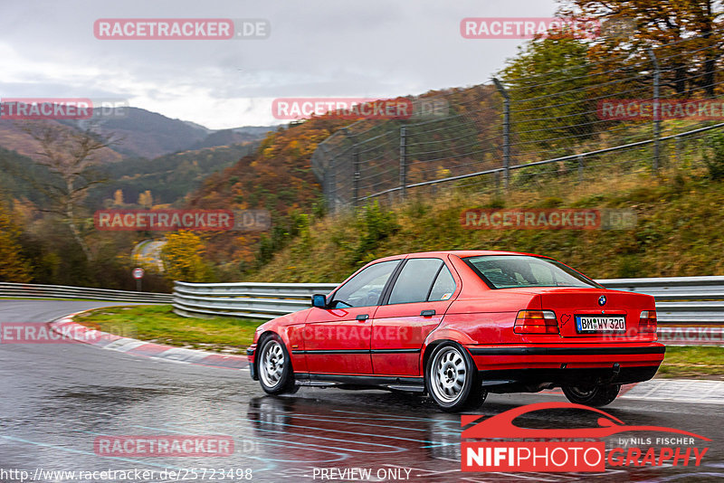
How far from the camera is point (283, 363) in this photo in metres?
8.27

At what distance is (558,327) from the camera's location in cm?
607

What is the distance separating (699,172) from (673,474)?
11700mm

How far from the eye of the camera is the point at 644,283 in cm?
1066

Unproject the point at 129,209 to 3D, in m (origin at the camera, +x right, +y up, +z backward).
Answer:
(-21.58, 2.99, -70.38)

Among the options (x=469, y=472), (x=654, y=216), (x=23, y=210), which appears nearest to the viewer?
(x=469, y=472)

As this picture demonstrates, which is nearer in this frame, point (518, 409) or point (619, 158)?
point (518, 409)

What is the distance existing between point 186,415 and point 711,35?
1944 cm

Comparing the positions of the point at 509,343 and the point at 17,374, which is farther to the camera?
the point at 17,374

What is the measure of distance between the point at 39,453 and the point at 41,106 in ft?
107

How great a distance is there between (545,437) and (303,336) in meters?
3.40

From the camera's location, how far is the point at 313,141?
163 ft

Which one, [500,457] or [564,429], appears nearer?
[500,457]

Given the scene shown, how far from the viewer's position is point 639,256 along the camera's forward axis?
13281 mm

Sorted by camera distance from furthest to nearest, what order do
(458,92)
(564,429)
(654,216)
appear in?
(458,92)
(654,216)
(564,429)

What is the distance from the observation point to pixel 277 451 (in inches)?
199

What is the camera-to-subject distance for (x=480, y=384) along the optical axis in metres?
6.18

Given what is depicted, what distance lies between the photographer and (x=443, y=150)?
1817cm

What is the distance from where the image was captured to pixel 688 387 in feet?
24.6

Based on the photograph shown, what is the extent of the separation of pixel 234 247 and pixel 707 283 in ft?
181

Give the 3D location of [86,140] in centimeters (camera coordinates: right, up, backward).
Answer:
(-2085, 764, -5728)

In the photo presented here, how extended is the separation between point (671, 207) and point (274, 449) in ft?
36.1

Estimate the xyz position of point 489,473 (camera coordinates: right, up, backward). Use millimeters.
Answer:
(731, -1334, -4352)
